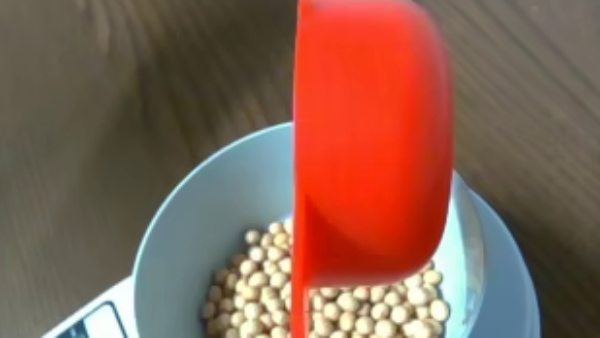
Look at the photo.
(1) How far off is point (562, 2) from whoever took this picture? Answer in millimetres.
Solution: about 369 mm
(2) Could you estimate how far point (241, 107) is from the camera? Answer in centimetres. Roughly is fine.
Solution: about 38 cm
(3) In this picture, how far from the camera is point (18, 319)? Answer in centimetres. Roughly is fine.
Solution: about 32 cm
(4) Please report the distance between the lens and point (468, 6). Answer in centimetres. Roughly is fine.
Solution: about 39 cm
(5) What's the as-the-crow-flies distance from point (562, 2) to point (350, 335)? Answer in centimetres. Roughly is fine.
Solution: about 25 cm
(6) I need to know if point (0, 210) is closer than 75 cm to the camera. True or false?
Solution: true
